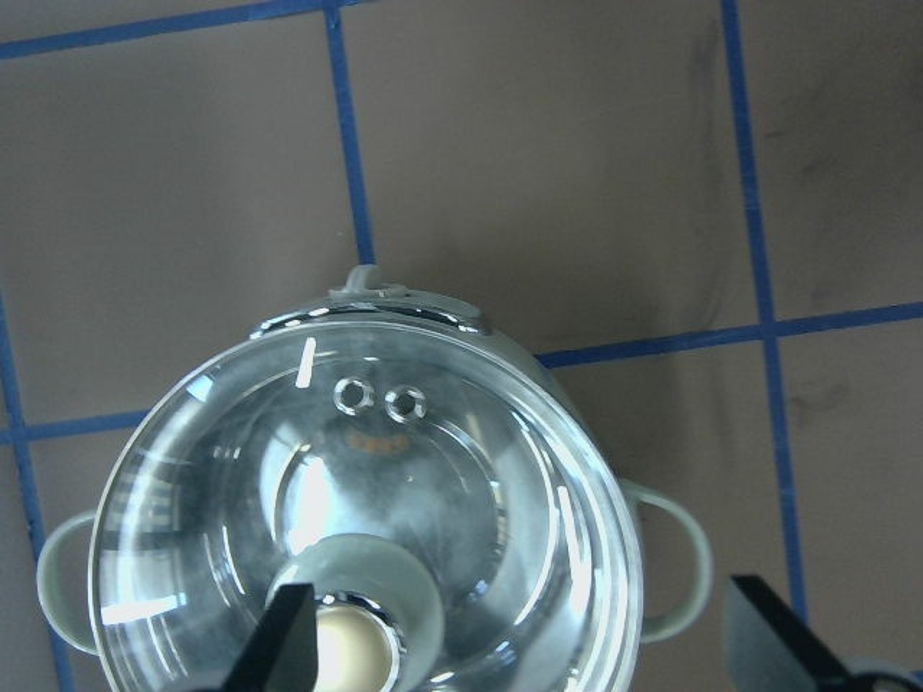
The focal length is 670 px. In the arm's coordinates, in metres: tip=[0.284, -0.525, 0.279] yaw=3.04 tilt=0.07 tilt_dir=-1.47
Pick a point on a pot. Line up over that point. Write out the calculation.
Pot: pixel (377, 453)
Where the gripper would land: (495, 456)
Offset right in the image ≈ -0.060 m
Offset up in the image ≈ 0.001 m
Image right, in the arm's axes = (cos(yaw), sin(yaw)) = (cos(3.04), sin(3.04)) = (-0.995, 0.101)
Image up, in the arm's axes = (-sin(yaw), cos(yaw)) = (-0.101, -0.995)
Move = offset right · image right + offset up · image up = -0.060 · (-0.995, 0.101) + 0.001 · (-0.101, -0.995) = (0.060, -0.007) m
Goal = tip + move = (0.284, -0.525) + (0.060, -0.007) = (0.344, -0.532) m
Length of the move = √(0.060² + (-0.007)²) = 0.060 m
Lined up before moving (within 0.02 m)? 0.060 ≥ 0.02, so no
